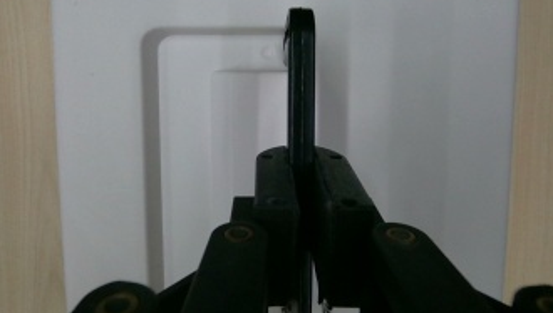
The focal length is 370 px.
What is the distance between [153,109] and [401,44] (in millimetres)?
196

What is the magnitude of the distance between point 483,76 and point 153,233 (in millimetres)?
288

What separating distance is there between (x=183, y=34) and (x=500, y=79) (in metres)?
0.25

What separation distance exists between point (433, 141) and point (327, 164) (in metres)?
0.22

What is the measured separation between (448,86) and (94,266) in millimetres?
313

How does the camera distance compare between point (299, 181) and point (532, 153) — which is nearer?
point (299, 181)

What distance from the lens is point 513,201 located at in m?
0.31

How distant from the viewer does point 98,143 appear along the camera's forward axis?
271 millimetres

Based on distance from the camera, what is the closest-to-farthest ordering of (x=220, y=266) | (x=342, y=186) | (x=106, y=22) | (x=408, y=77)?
(x=220, y=266), (x=342, y=186), (x=106, y=22), (x=408, y=77)

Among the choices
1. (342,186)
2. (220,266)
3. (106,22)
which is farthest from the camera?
(106,22)

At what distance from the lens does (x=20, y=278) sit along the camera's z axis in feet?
0.91

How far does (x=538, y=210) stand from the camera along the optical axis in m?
0.31

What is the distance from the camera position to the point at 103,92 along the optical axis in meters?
0.27

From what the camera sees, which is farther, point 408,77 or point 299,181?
point 408,77

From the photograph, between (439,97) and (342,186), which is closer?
(342,186)

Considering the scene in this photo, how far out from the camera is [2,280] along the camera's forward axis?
27.7 centimetres

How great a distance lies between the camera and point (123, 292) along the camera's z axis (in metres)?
0.06

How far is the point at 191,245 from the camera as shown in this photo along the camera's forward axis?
286 millimetres

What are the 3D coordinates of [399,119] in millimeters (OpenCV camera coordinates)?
(96, -29, 289)

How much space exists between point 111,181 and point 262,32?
162mm

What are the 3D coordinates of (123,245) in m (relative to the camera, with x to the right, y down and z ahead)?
(-0.121, 0.070, 0.282)

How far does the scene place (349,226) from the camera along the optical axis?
7.8 cm

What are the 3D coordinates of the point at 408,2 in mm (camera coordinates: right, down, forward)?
(100, -118, 279)
